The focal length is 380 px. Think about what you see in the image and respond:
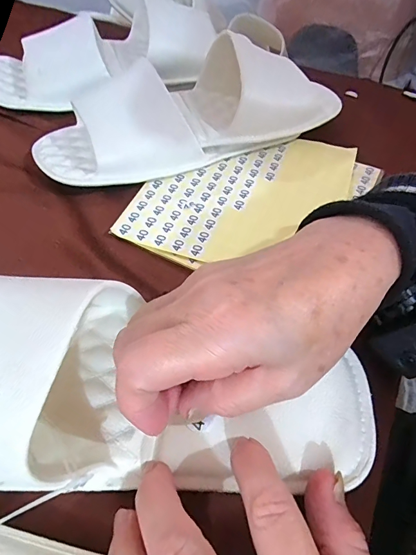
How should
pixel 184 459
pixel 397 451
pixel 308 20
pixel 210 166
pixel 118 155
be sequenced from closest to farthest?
pixel 184 459
pixel 118 155
pixel 210 166
pixel 397 451
pixel 308 20

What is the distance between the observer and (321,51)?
63.6cm

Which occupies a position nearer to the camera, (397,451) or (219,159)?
(219,159)

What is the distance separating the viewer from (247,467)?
0.502 feet

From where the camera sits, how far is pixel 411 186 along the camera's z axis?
0.21 metres

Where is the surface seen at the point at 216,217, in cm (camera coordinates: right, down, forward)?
(0.6, -4.6, 28.6)

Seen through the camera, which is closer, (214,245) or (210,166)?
(214,245)

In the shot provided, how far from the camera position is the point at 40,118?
0.37m

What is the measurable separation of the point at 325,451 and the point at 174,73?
1.180 ft

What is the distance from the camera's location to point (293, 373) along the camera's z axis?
156mm

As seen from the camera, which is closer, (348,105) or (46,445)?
(46,445)

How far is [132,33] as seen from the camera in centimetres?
41.9

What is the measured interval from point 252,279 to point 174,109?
19.1cm

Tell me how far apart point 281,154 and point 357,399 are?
0.22 metres

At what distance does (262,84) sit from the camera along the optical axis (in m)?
0.32

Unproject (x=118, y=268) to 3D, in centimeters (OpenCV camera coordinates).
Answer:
(-6.1, -0.6, 25.8)

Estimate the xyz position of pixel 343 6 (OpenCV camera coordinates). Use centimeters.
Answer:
(21.1, -42.3, 58.6)

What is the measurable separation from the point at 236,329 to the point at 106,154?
0.21m

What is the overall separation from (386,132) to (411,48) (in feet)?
1.08

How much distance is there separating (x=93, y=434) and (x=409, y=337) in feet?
0.56

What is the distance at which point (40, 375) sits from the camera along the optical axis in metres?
0.15

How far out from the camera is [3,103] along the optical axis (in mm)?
362

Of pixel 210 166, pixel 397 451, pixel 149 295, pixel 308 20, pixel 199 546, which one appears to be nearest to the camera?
pixel 199 546
